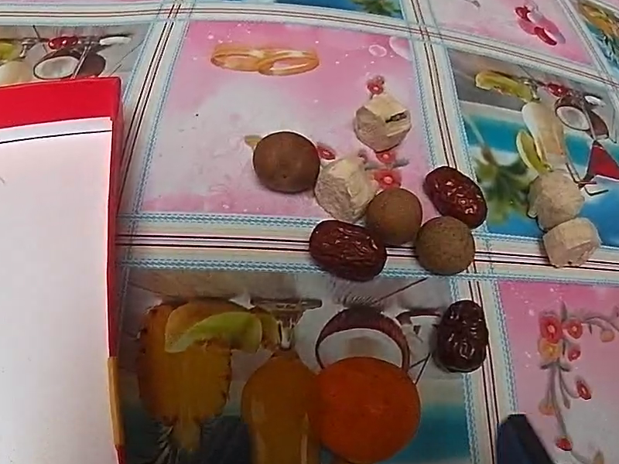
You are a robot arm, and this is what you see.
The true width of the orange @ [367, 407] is 1.2 inches.
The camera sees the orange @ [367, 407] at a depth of 5.2 inches.
